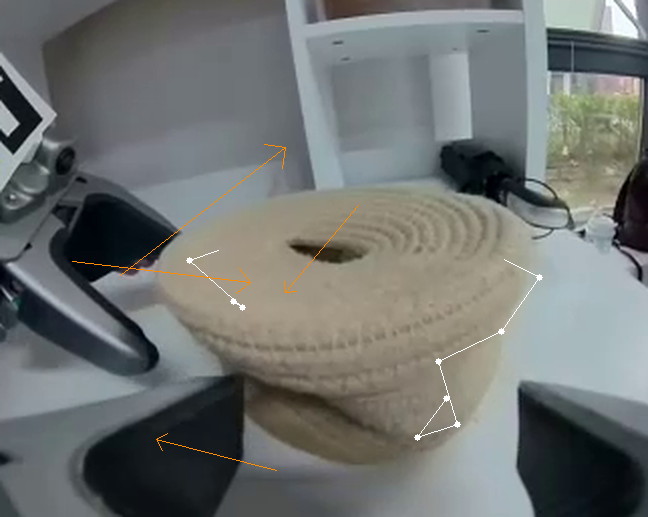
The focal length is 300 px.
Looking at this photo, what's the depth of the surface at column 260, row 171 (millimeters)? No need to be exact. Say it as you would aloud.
six hundred eleven millimetres
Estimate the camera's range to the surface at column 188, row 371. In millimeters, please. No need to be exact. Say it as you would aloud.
two hundred twenty-nine millimetres
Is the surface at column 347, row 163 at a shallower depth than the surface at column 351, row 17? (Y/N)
N
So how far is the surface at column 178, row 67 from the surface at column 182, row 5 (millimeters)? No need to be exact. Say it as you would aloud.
one hundred forty-six millimetres
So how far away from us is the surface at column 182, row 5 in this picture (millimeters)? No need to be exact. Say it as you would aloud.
five hundred fifty-one millimetres
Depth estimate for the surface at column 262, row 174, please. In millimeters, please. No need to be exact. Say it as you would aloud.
six hundred twelve millimetres
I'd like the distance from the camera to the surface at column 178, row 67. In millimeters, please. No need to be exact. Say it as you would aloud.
six hundred eighteen millimetres
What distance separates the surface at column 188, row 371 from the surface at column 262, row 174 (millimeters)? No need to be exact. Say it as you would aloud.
four hundred sixty-one millimetres
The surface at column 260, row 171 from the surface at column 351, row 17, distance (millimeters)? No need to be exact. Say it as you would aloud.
three hundred seventy-four millimetres
